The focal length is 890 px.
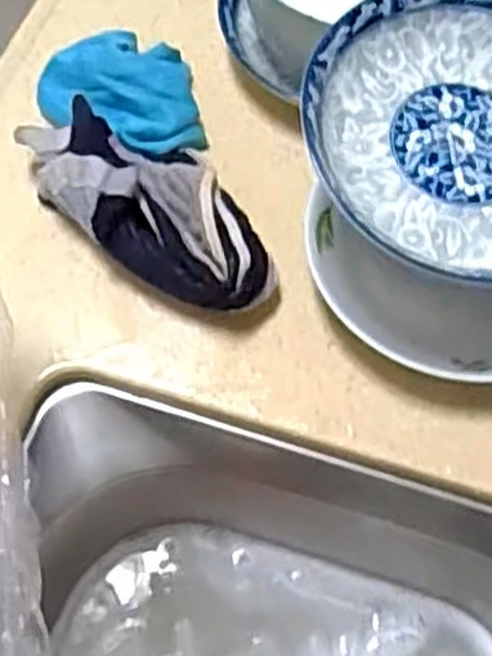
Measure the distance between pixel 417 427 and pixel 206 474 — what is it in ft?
0.441

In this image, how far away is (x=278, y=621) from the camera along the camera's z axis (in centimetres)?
60.9

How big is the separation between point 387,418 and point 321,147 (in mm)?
159

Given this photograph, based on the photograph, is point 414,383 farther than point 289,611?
No

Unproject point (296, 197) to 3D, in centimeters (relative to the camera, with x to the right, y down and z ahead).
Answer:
(3.2, -8.3, 56.3)

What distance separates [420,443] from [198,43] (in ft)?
1.049

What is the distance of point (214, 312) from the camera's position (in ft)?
1.749

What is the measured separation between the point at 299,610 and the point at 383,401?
7.02 inches

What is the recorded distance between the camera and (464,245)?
0.462 meters

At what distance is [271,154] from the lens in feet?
1.934

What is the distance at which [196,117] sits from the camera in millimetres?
579

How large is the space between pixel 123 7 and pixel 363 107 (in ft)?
0.792

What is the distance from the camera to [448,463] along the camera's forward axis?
0.494 m

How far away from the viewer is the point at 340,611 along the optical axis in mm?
610

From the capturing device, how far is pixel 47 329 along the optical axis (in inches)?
20.87

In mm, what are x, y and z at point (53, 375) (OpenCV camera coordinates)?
(-110, 27, 523)

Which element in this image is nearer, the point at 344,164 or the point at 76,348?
the point at 344,164

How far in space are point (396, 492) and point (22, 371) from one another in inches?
8.85

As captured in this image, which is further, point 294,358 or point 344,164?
point 294,358

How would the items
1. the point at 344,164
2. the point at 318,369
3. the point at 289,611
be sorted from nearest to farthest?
the point at 344,164 → the point at 318,369 → the point at 289,611

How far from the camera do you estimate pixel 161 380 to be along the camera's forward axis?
0.521 meters

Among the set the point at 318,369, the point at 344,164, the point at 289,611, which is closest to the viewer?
the point at 344,164

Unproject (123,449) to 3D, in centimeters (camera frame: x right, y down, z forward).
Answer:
(-7.1, 7.0, 53.2)
